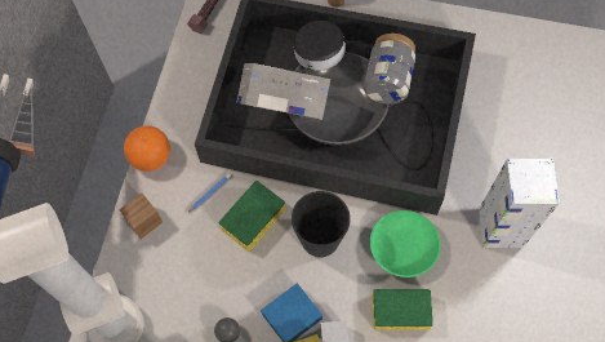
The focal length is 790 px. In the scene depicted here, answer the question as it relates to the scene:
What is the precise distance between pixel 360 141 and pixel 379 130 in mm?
37

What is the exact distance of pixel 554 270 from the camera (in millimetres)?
1262

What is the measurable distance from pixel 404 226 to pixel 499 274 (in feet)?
0.53

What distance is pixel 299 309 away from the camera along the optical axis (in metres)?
1.21

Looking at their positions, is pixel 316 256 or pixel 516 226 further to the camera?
pixel 316 256

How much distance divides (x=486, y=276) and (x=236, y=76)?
53.8 centimetres

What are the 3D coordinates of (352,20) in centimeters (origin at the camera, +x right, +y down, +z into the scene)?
(8.5, -25.7, 136.0)

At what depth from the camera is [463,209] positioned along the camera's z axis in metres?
1.30

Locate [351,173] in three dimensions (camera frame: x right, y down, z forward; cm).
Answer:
(7.6, 0.4, 124.7)

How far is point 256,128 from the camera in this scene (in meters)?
1.35

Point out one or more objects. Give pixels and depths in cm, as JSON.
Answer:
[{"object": "sponge", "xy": [401, 310], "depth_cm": 120.7}, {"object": "block", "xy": [334, 336], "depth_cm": 118.7}]

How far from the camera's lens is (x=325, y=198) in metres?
1.22

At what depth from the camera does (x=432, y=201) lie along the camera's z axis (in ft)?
4.10

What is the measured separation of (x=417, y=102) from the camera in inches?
53.87

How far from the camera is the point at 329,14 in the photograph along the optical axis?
1.36 metres

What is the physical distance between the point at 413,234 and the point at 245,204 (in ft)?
0.89
